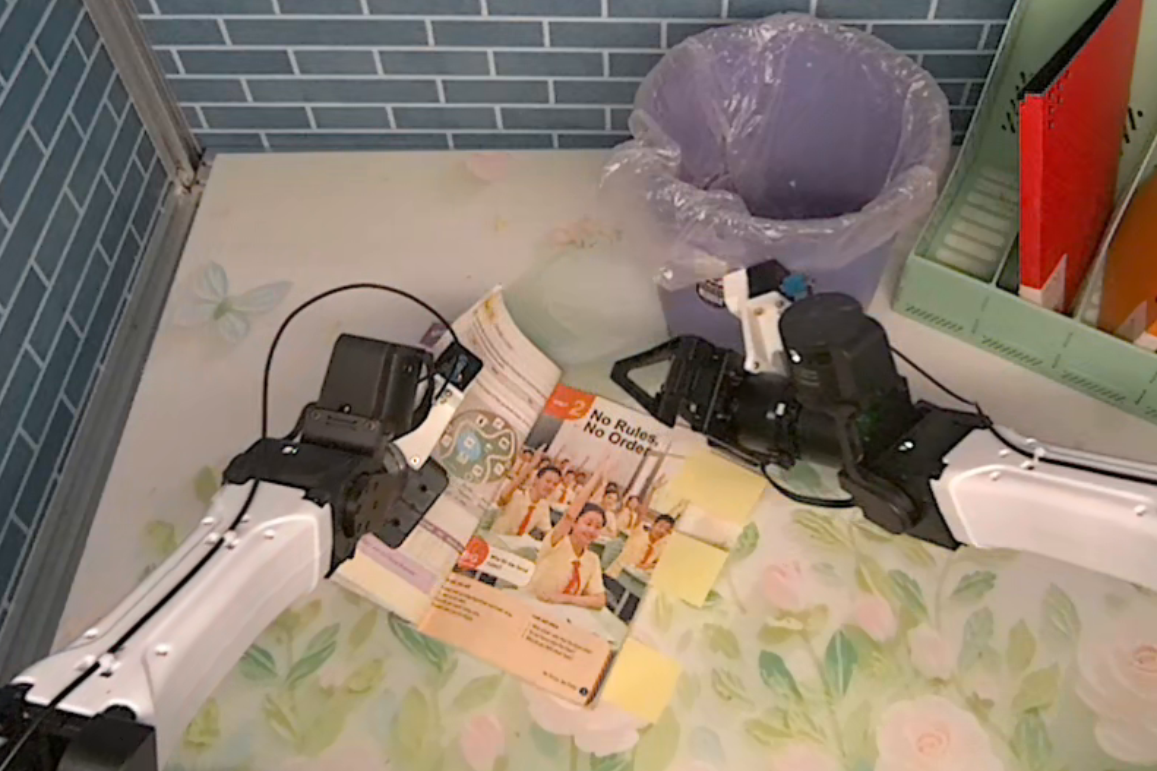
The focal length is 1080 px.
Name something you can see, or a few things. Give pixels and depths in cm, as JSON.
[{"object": "red folder", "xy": [1077, 126], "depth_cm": 90.8}, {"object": "clear plastic bin liner", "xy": [761, 139], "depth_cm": 102.3}, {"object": "green file organizer rack", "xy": [1132, 193], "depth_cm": 114.4}]
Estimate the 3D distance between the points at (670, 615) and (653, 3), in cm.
59.6
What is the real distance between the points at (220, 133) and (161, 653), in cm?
88.1
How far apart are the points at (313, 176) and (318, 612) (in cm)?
51.8
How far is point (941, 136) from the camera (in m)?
0.873
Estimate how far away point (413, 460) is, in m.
0.802
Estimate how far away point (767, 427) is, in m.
0.757
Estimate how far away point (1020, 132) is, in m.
0.891
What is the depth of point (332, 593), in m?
0.900
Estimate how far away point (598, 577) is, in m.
0.903
